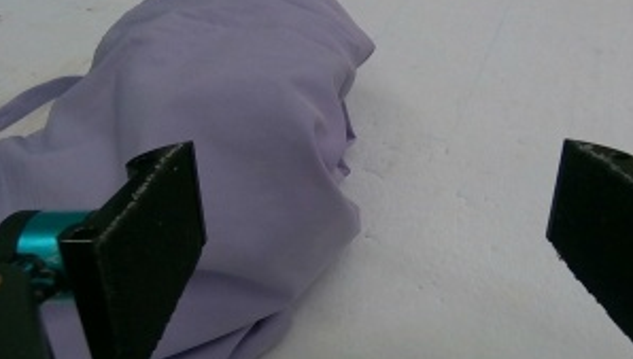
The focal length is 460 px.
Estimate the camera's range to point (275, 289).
Maybe 0.16m.

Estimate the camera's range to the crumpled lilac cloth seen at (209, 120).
Maybe 0.16m.

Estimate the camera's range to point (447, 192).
Maybe 0.21m.

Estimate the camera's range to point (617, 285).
Maybe 0.08m.

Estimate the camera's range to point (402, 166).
Maybe 0.23m.

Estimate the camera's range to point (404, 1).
Maybe 0.34m.

